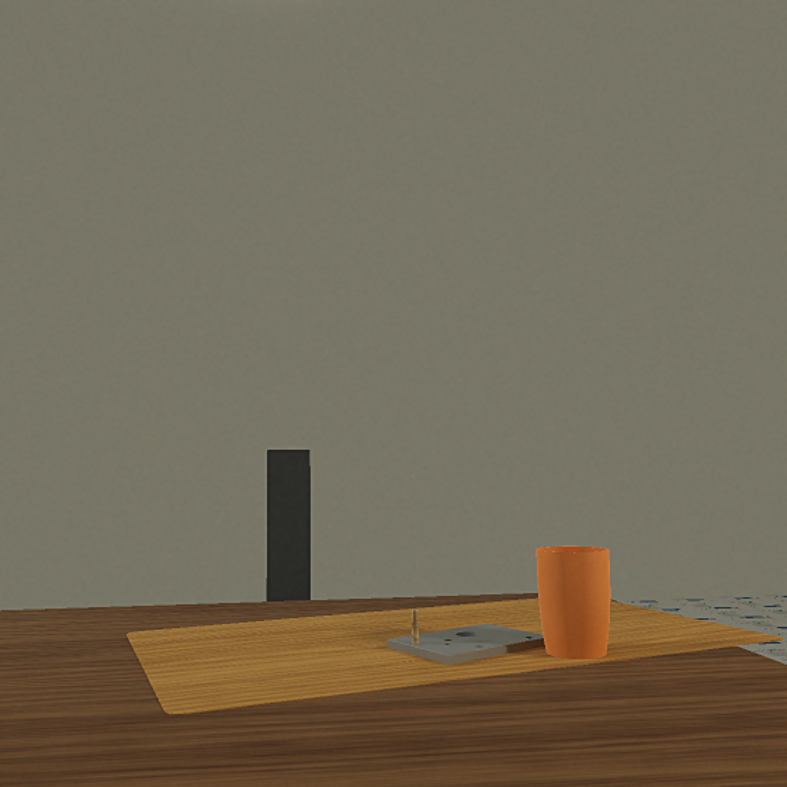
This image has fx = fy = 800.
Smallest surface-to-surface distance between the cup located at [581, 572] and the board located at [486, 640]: 0.010 m
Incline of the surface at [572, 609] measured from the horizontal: 87 degrees
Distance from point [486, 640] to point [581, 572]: 0.124 m
